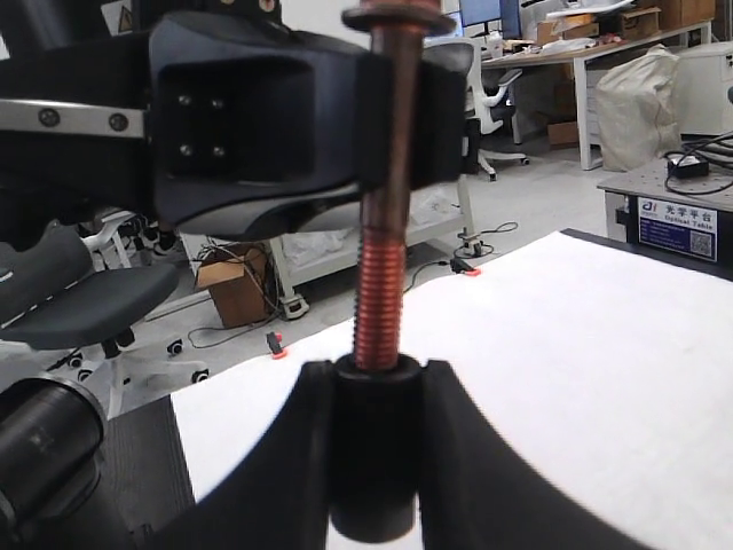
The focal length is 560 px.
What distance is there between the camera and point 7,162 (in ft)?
0.505

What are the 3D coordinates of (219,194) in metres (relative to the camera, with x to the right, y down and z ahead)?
(-0.037, -0.013, 0.136)

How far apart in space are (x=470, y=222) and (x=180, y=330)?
62.66 inches

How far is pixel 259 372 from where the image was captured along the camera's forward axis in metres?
0.682

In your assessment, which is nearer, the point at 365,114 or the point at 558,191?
the point at 365,114

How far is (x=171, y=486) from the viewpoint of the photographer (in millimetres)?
522

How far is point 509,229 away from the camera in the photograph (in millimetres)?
3176

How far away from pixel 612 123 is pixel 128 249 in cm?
312.4

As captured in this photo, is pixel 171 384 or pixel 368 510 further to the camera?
pixel 171 384

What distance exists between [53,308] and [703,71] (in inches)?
152.18

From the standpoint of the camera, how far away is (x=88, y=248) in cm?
244.1

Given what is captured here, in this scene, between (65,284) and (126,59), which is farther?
(65,284)

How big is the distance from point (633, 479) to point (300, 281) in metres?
2.353

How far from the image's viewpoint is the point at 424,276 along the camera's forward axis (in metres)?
2.829

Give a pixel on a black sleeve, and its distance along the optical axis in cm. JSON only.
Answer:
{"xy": [372, 440], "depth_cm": 10.1}

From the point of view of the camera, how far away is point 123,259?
2885 mm

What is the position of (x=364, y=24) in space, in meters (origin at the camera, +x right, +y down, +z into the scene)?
(-0.001, -0.039, 0.099)

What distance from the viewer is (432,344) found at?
65.6 cm
